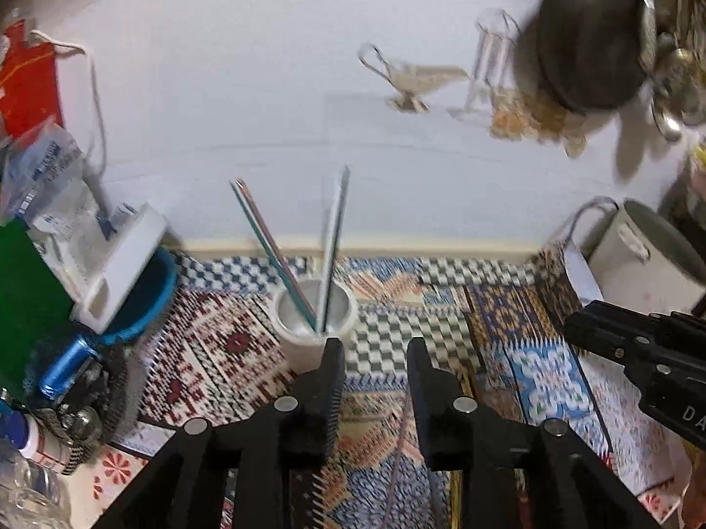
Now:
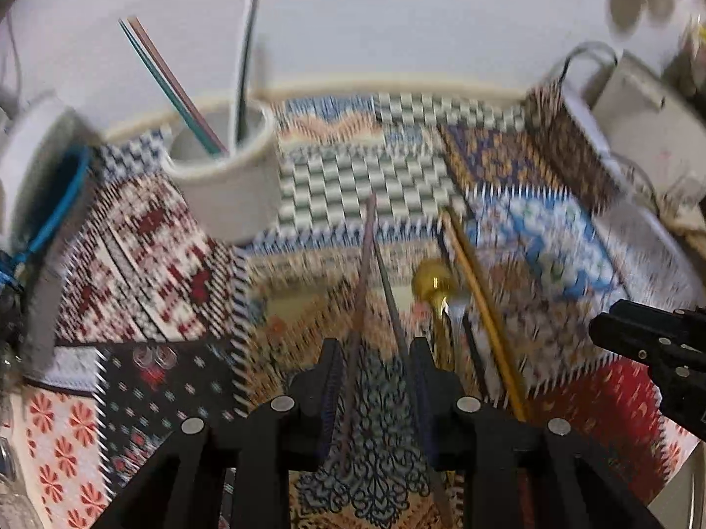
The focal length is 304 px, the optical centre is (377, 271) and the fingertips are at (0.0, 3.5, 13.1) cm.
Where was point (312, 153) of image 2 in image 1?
[370, 311]
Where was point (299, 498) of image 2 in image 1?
out of view
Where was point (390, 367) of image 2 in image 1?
[419, 471]
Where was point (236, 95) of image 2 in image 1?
[326, 276]
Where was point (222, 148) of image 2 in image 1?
[314, 316]
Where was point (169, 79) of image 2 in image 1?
[268, 240]
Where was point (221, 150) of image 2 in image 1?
[313, 317]
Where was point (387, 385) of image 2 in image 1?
[416, 482]
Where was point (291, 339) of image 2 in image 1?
[355, 450]
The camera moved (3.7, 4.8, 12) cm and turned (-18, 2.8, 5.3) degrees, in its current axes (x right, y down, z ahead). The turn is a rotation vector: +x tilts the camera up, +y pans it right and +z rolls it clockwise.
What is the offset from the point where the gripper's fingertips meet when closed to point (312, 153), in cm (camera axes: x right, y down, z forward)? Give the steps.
In image 1: (370, 311)
Lens distortion: too large to triangulate
Depth by eye ≈ 30.2 cm
Right of the camera ≈ -6.9 cm
Down from the camera ≈ -12.6 cm
Offset = (right, down, depth) - fingertips = (-6.9, -12.6, 30.2) - (0.0, 3.5, 13.1) = (-6.9, -16.1, 17.1) cm
Between the fingers? no
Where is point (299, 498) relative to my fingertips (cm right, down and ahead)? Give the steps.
In image 1: out of view, so can't triangulate
Depth by eye ≈ 15.4 cm
Right of the camera ≈ -5.2 cm
Down from the camera ≈ 15.0 cm
Offset = (right, down, depth) - fingertips = (-5.2, 15.0, 15.4) - (0.0, 3.5, 13.1) = (-5.2, 11.5, 2.3) cm
Between the fingers? no
